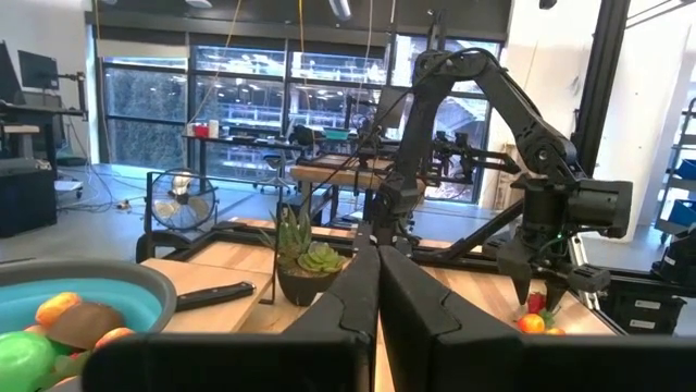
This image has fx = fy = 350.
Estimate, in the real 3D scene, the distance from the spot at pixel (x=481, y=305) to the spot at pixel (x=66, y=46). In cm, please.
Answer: 538cm.
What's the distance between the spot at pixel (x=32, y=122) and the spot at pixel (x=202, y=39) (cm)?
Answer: 209cm.
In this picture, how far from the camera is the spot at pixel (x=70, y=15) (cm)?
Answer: 414cm.
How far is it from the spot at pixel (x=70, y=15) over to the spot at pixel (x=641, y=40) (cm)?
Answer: 626cm.
